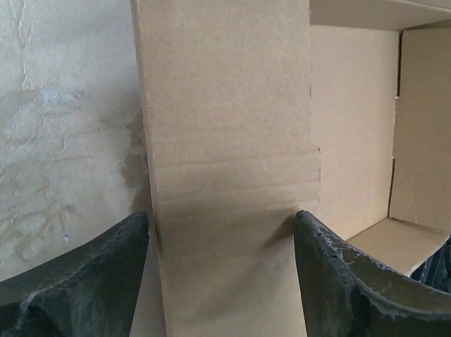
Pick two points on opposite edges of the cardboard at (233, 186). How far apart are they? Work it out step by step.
True size ≈ 6.2 cm
Edge pixels: (152, 192), (319, 180)
Apparent size = √((319 - 152)² + (192 - 180)²) = 167 px
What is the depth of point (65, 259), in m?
0.095
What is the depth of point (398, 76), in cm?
34.5
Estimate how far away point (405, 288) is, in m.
0.076
